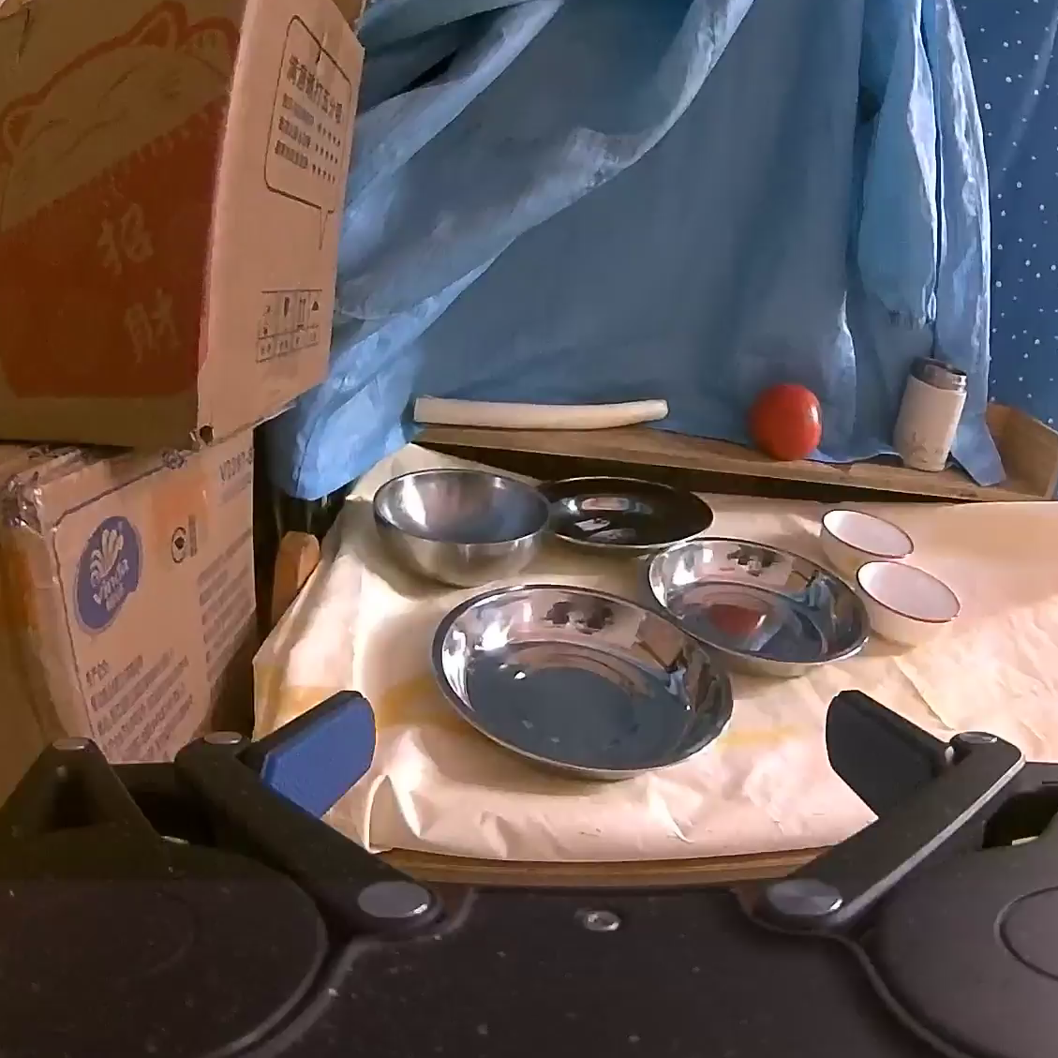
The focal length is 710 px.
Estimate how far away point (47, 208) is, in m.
0.185
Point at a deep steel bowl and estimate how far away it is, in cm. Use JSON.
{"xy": [767, 608], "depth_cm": 55.8}
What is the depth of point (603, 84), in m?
0.444
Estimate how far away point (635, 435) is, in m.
0.685
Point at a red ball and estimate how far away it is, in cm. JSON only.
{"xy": [787, 413], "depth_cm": 67.1}
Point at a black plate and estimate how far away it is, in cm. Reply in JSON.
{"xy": [600, 511], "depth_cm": 65.6}
